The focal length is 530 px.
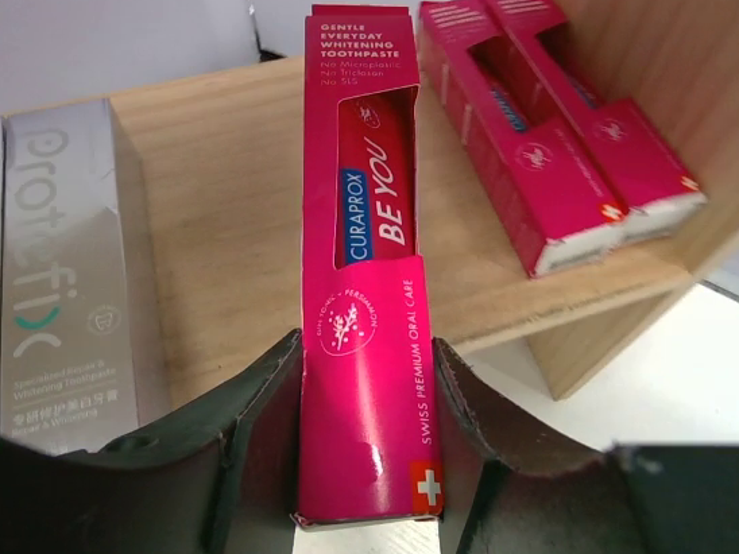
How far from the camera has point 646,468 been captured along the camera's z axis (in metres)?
0.032

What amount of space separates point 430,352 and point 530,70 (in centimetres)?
19.5

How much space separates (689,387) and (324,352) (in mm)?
426

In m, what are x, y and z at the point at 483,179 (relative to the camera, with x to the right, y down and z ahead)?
(0.057, -0.048, 0.264)

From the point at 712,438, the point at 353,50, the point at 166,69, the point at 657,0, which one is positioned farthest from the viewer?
the point at 166,69

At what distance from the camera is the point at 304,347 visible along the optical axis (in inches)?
4.96

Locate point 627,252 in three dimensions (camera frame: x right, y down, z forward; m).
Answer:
(0.122, -0.012, 0.246)

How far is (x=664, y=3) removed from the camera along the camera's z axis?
8.57 inches

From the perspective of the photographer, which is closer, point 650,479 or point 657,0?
point 650,479

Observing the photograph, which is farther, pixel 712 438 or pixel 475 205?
pixel 712 438

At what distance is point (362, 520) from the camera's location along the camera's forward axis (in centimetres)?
10.8

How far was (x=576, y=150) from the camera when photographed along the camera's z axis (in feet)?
0.766

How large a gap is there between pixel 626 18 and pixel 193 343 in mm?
244

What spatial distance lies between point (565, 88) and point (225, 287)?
0.607 ft

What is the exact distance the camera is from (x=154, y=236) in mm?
253

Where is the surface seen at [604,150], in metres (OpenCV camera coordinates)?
(0.104, -0.056, 0.231)

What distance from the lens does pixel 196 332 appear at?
22.9cm

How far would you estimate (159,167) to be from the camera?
274 millimetres

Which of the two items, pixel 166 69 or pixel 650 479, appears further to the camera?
pixel 166 69

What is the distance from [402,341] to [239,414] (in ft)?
0.154

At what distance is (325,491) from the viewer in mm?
111

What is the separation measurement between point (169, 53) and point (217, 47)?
0.056 meters

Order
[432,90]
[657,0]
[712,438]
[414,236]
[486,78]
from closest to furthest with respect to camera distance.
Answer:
1. [414,236]
2. [657,0]
3. [486,78]
4. [432,90]
5. [712,438]
